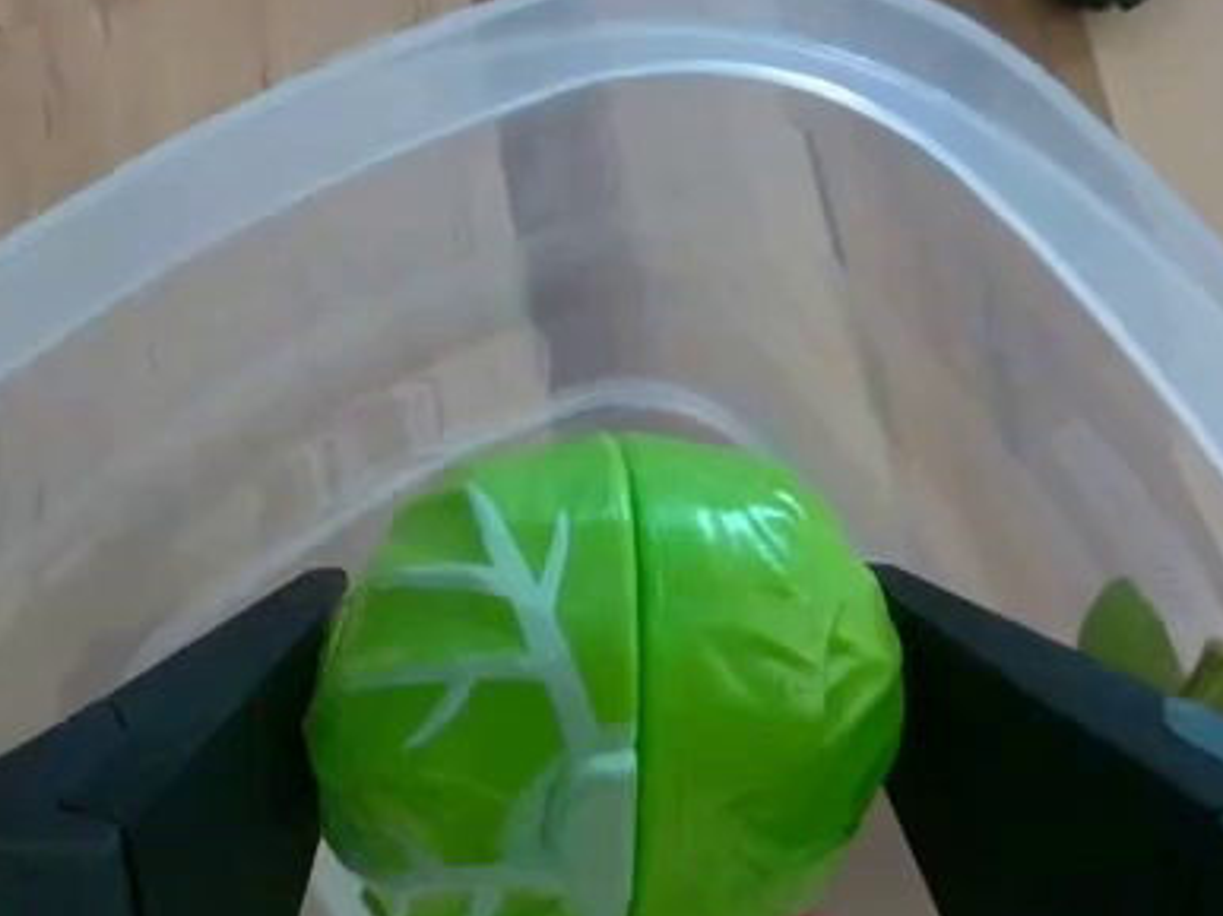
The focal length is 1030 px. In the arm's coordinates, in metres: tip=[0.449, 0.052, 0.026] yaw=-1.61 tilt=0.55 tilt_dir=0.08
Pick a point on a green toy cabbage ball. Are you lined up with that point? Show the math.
Green toy cabbage ball: pixel (609, 702)
Spot straight below the gripper: (617, 610)
Gap right in the picture ≈ -0.002 m
Gap up in the picture ≈ -0.007 m
Picture right, in the arm's axes = (cos(yaw), sin(yaw)) = (cos(-1.61), sin(-1.61)) = (-0.039, -0.999)
Picture up, in the arm's axes = (-sin(yaw), cos(yaw)) = (0.999, -0.039)
Move = gap right × picture right + gap up × picture up = -0.002 × (-0.039, -0.999) + (-0.007) × (0.999, -0.039) = (-0.007, 0.002) m
Target = tip + move = (0.449, 0.052) + (-0.007, 0.002) = (0.442, 0.054) m
Length of the move = √((-0.007)² + 0.002²) = 0.007 m
Lined up (within 0.02 m)? 0.007 < 0.02, so yes
